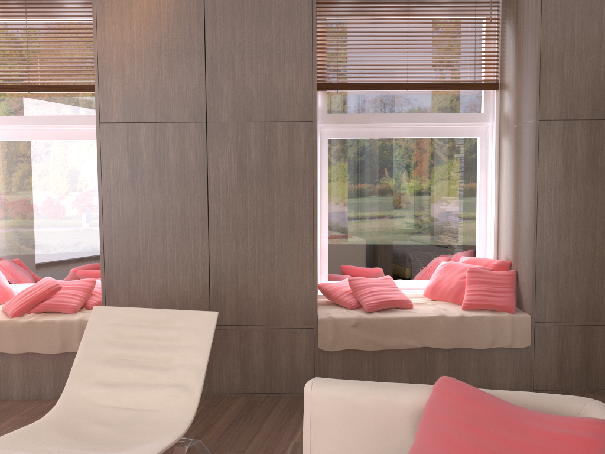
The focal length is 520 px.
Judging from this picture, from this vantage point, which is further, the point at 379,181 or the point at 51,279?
the point at 379,181

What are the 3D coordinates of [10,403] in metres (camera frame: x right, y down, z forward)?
(-1.89, 1.14, 3.39)

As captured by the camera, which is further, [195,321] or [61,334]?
[61,334]

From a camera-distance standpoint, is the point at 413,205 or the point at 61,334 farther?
the point at 413,205

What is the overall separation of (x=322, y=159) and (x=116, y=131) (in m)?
1.52

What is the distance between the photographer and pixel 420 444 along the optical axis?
1444 millimetres

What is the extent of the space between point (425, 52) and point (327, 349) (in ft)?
7.47

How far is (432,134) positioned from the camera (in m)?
4.06

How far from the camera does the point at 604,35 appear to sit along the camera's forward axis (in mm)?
3338

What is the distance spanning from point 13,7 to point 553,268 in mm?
4233

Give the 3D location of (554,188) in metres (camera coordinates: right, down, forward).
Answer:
(1.63, -0.25, 3.40)

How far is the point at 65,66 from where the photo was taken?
12.7ft

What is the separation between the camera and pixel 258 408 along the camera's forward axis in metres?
3.28

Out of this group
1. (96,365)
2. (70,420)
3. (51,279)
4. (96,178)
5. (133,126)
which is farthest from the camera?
(96,178)

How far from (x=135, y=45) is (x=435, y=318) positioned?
2.60 metres

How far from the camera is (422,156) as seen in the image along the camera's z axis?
4.09 meters

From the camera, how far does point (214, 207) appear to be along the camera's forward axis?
3.38 metres

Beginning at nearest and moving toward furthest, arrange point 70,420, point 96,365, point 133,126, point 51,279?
point 70,420, point 96,365, point 133,126, point 51,279

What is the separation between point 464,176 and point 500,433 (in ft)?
9.94

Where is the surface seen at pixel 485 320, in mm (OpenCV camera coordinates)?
(1199, 614, 3436)

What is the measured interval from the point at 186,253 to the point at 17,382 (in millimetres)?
1408

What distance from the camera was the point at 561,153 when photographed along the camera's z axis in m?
3.38

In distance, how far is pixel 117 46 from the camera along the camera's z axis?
3.31 meters
